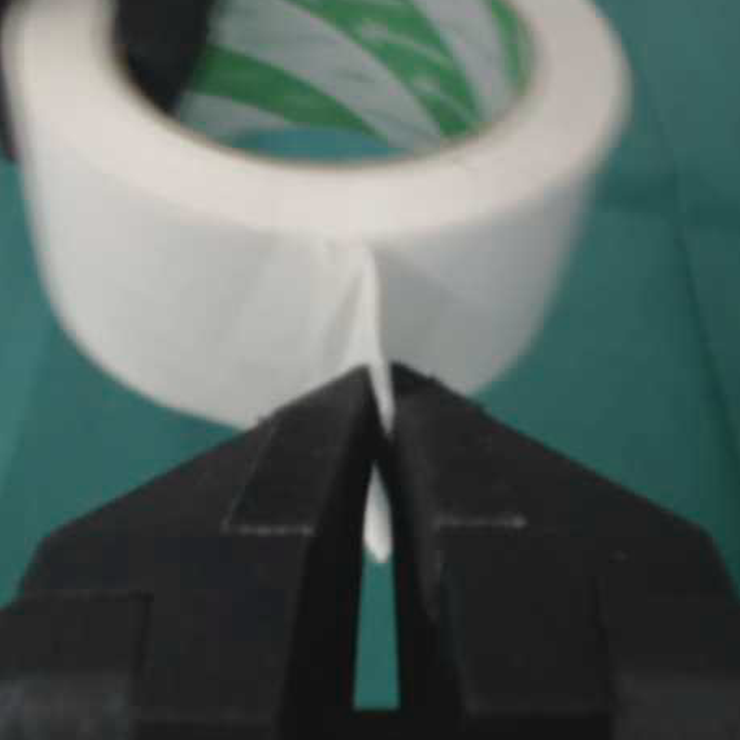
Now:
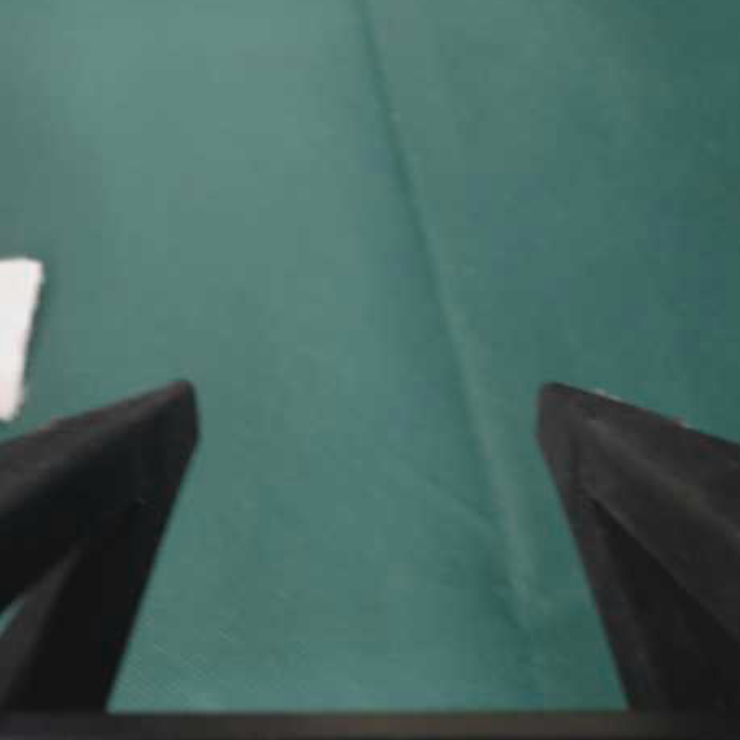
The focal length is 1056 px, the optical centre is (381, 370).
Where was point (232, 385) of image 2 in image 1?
hidden
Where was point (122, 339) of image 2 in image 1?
hidden
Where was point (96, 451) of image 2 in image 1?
on the gripper
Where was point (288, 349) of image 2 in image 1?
hidden
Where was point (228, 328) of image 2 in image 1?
hidden
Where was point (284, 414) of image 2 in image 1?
hidden
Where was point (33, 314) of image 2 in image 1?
hidden
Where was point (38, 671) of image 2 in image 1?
on the gripper
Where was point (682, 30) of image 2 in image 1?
out of view
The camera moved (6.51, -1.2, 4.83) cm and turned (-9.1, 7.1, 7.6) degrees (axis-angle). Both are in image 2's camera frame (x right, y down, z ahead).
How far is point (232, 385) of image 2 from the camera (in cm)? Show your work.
Same point in image 1: hidden, so can't triangulate
Estimated depth ≈ 30.3 cm
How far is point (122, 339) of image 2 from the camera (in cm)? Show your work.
Same point in image 1: hidden, so can't triangulate
Estimated depth ≈ 30.8 cm
